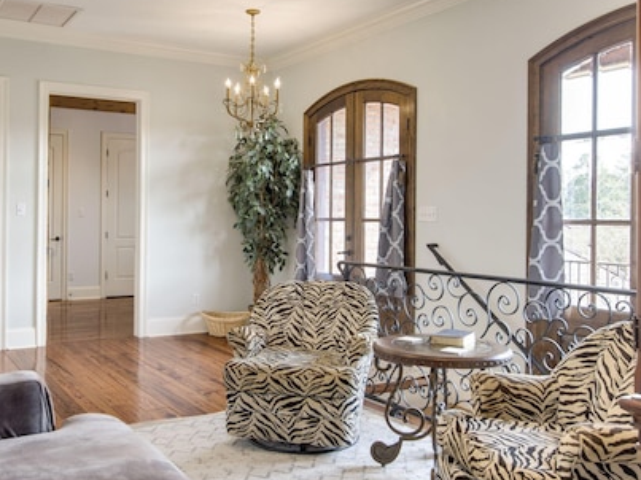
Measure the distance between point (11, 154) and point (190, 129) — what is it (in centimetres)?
173

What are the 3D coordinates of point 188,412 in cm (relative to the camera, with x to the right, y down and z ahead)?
(-81, 105, 409)

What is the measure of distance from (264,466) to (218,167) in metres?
4.15

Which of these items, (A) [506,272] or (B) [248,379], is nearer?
(B) [248,379]

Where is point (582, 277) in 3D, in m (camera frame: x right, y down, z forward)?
(1.52, 0.21, 4.03)

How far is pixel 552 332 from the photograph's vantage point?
4168 millimetres

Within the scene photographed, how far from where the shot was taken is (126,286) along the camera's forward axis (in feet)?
32.1

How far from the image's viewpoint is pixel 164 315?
662 centimetres

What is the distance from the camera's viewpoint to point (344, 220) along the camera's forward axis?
593cm

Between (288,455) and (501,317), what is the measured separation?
1796 mm

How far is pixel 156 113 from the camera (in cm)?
645

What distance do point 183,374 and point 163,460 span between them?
3.08 metres

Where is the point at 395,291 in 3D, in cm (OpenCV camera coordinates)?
(57, 39, 521)

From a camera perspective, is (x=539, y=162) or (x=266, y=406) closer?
(x=266, y=406)

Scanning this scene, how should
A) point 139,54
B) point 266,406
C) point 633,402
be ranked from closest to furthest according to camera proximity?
point 633,402 < point 266,406 < point 139,54

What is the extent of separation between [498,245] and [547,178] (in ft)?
1.85

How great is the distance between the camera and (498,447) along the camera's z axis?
2254mm

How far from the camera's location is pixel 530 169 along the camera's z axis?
4273 millimetres

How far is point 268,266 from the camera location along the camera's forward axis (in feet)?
21.9

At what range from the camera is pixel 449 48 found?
4843mm

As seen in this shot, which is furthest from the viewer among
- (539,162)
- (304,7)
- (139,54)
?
(139,54)

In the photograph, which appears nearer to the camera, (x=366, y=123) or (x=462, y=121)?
(x=462, y=121)

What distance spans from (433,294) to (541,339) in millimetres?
1182
